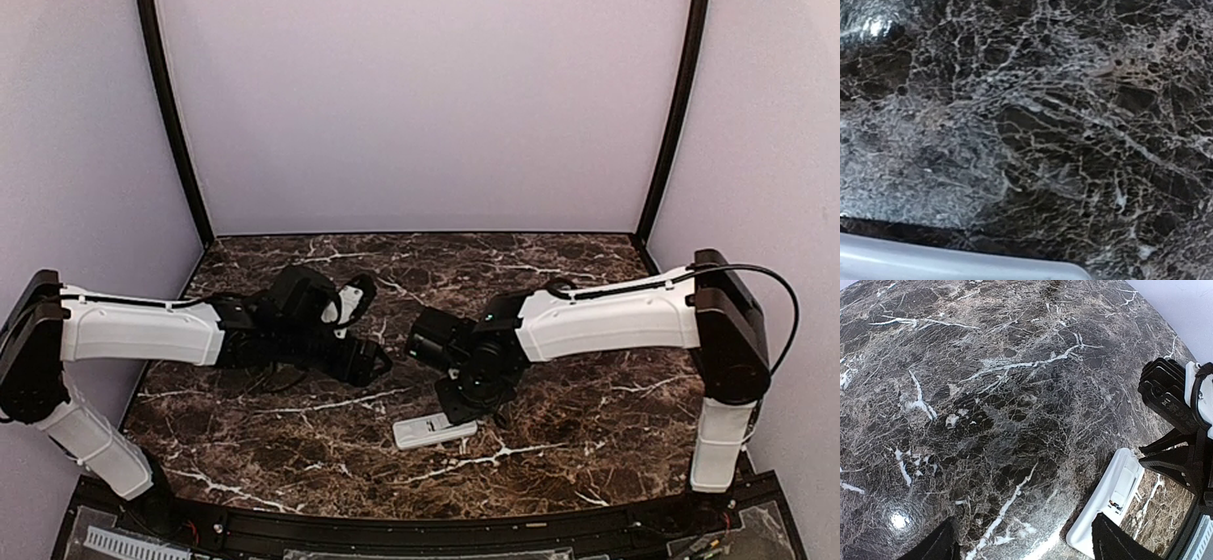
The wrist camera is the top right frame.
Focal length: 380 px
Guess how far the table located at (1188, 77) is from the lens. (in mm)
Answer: About 119 mm.
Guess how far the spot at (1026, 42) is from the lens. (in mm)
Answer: About 120 mm.
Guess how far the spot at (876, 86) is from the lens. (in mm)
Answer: About 122 mm.
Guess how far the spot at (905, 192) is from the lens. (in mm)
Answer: About 124 mm.
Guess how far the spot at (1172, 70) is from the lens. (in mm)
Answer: About 119 mm.
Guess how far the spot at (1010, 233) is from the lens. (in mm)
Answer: About 124 mm.
